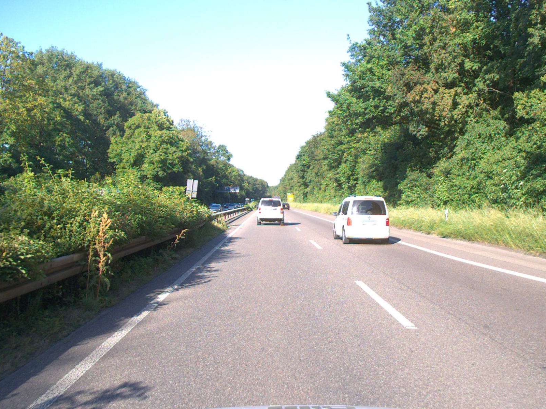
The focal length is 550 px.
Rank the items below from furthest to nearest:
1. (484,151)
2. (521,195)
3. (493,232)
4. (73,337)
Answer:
1. (484,151)
2. (521,195)
3. (493,232)
4. (73,337)

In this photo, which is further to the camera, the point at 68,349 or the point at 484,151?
the point at 484,151

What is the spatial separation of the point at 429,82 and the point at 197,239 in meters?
22.9

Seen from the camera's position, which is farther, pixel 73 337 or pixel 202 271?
pixel 202 271

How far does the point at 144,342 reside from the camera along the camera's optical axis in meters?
5.95

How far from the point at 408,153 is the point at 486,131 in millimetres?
16498

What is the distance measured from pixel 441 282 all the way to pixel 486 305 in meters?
2.39

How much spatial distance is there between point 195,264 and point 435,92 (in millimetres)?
28316

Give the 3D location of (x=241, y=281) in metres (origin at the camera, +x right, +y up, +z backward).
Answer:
(-0.59, -1.39, -10.47)

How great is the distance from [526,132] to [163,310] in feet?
58.5

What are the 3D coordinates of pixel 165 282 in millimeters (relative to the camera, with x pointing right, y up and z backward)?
(-2010, -1389, -10337)

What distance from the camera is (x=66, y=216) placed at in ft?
26.4

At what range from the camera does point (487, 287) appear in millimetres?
9987

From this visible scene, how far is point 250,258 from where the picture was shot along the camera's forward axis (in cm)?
1485

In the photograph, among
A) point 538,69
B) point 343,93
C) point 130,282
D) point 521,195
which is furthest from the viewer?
point 343,93

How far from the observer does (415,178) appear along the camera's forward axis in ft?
141

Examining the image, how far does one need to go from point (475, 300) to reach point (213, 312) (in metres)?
4.13

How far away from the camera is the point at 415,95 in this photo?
3406 cm

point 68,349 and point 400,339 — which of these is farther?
point 400,339

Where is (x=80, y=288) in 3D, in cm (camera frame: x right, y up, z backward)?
(-287, -120, -829)

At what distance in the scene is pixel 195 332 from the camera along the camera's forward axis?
640 cm

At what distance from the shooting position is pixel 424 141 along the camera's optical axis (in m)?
44.9

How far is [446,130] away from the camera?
124 feet
